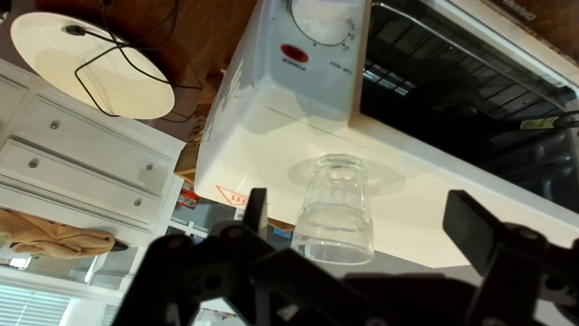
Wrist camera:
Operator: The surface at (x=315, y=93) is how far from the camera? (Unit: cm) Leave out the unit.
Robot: 18.4
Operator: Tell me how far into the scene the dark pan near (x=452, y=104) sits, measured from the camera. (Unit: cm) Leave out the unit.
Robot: 32.8
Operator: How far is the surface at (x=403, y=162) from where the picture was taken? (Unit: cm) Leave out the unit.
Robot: 22.2
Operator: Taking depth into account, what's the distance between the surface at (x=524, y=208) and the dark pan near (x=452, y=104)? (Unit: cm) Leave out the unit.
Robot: 12.2
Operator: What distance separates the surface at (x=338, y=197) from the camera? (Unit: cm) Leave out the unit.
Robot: 21.6
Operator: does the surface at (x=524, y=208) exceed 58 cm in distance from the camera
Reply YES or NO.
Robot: NO.
